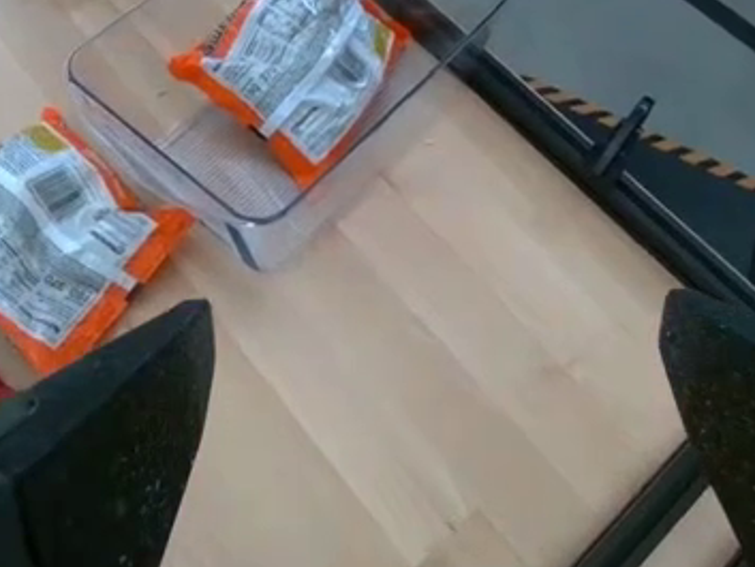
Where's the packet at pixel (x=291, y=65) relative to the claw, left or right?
Left.
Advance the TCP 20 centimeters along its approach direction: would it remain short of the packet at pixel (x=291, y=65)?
Yes.
